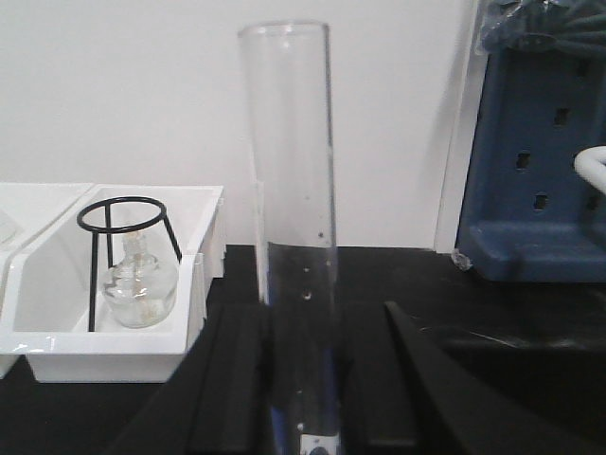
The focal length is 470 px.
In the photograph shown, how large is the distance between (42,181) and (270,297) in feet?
2.094

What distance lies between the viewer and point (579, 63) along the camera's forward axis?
0.541 meters

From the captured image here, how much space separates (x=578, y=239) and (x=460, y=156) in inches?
6.91

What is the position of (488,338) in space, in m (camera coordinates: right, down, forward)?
(0.188, 0.128, 0.492)

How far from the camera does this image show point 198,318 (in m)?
0.436

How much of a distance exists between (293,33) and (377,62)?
1.665 feet

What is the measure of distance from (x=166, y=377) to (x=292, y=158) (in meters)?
0.382

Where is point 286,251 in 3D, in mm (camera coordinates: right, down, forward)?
(-4, 8, 105)

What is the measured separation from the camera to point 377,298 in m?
0.559

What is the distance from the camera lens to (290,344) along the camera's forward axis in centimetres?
10.2

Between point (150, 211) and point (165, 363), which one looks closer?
point (165, 363)

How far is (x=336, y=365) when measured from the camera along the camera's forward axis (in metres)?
0.099

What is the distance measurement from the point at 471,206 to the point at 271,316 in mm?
560

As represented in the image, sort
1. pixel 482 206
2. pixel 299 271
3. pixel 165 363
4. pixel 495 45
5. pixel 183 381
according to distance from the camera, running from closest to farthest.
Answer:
pixel 183 381, pixel 299 271, pixel 165 363, pixel 495 45, pixel 482 206

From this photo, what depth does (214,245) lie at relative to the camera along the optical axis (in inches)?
21.40

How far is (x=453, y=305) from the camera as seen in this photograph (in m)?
0.544

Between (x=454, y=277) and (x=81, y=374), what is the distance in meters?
0.429

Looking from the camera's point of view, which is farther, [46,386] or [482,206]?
[482,206]

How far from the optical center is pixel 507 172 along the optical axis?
1.959 ft

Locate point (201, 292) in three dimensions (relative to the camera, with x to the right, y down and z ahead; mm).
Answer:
(-96, 72, 438)

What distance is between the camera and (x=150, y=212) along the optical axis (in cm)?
49.7

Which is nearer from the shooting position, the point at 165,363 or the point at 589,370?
the point at 165,363

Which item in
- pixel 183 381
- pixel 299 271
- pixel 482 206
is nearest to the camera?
pixel 183 381
